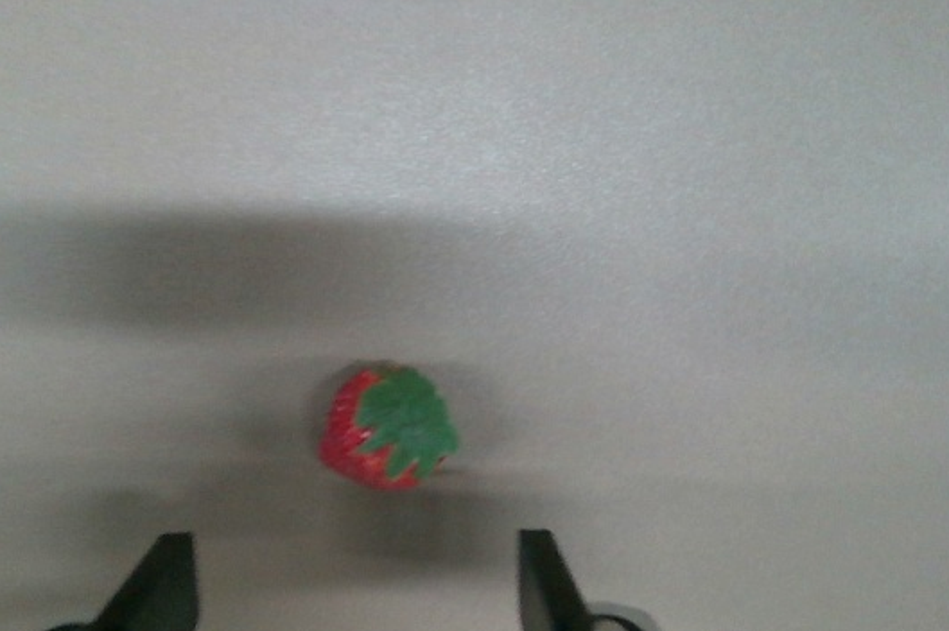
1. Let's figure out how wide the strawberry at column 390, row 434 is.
3.2 centimeters
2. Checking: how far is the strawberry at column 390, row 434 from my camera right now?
17.2 centimeters
